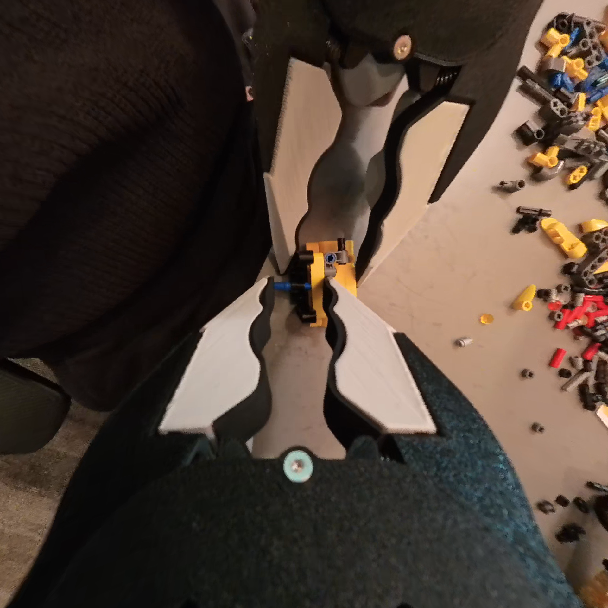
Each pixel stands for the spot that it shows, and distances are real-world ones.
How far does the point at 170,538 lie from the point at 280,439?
14.6 cm

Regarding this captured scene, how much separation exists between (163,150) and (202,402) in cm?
14.2

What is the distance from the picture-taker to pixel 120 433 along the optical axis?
61 mm

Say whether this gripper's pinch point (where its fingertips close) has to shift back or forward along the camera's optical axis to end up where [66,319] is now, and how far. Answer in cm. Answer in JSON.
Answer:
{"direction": "forward", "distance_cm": 2.0}

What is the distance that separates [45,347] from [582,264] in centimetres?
44.6

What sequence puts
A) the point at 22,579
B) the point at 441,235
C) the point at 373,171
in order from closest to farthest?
the point at 373,171
the point at 441,235
the point at 22,579

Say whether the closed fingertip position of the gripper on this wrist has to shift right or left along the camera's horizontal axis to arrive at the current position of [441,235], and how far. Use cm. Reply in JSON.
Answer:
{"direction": "right", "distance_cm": 9.9}

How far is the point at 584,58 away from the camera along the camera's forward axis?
0.184 meters

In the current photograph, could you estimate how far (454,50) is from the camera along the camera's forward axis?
88 millimetres

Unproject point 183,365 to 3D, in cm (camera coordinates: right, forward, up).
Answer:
(-3.7, 7.9, -1.9)

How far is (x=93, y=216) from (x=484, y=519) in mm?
191

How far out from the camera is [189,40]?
14.2 centimetres

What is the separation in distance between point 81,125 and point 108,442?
0.134 metres

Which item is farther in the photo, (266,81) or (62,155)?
(62,155)

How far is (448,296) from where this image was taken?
187 mm

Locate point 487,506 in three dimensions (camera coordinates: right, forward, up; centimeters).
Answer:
(3.6, 5.0, -3.9)

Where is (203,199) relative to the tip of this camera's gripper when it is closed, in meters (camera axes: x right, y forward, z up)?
(-0.067, 0.019, 0.056)

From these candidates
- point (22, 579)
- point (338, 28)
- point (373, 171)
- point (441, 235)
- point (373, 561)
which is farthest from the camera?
point (22, 579)

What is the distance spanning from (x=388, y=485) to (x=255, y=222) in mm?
160

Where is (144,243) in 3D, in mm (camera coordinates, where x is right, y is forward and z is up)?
(-101, 162, 38)

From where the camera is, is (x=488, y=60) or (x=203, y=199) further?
(x=203, y=199)

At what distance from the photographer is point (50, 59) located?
4.17 inches

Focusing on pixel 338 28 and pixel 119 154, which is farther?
pixel 119 154

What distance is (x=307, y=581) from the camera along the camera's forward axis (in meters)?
0.039

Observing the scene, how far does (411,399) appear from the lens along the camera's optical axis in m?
0.070

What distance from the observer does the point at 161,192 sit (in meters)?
0.150

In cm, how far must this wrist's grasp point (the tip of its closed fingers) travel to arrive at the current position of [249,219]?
6.0
